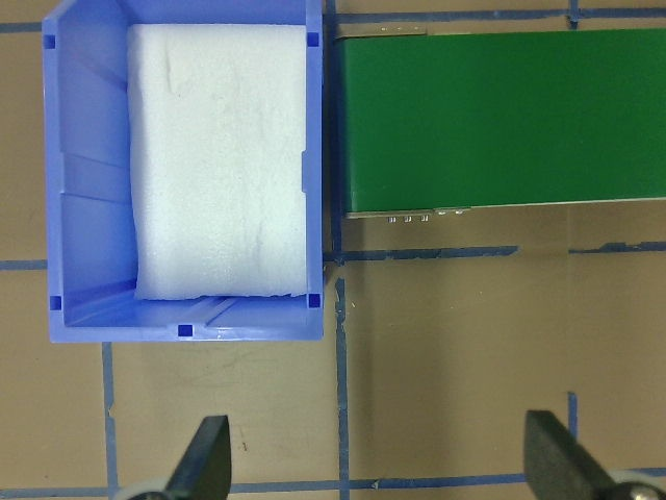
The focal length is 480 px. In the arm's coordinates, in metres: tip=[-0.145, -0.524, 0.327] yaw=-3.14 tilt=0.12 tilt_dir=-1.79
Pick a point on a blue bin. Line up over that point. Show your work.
Blue bin: at (94, 306)
Where the gripper would land: (343, 308)
Error right in the image ~ -0.205 m
Error up in the image ~ 0.017 m
Image right, in the arm's axes = (cos(yaw), sin(yaw)) = (cos(-3.14), sin(-3.14)) = (-1.000, -0.002)
Image up, in the arm's axes = (-sin(yaw), cos(yaw)) = (0.002, -1.000)
Move = error right * image right + error up * image up = -0.205 * (-1.000, -0.002) + 0.017 * (0.002, -1.000) = (0.205, -0.017) m
Target = tip + move = (-0.145, -0.524) + (0.205, -0.017) = (0.060, -0.541) m
Distance to move = sqrt(0.205**2 + (-0.017)**2) = 0.206 m
Lined up before moving (within 0.02 m)? 0.206 >= 0.02, so no
